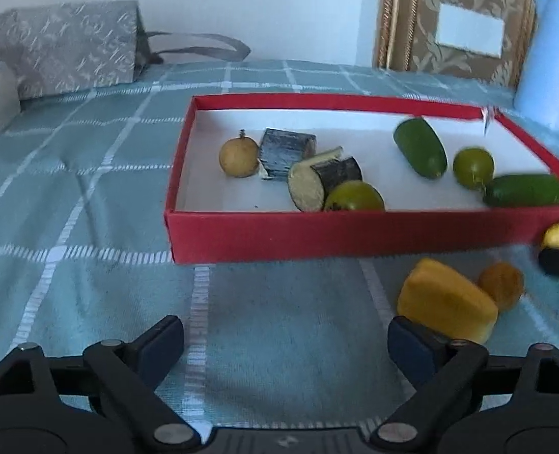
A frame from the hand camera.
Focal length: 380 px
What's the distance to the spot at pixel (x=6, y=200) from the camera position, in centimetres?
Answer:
Somewhere near 23.8 cm.
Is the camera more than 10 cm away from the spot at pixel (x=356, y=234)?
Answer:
yes
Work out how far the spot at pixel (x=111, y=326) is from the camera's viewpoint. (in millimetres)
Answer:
It's roughly 159 mm from the lens.
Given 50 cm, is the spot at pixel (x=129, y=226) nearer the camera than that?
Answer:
yes
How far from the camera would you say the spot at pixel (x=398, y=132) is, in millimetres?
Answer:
Around 305 mm.
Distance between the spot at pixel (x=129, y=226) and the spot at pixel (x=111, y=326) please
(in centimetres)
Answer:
Just about 7.8 cm.
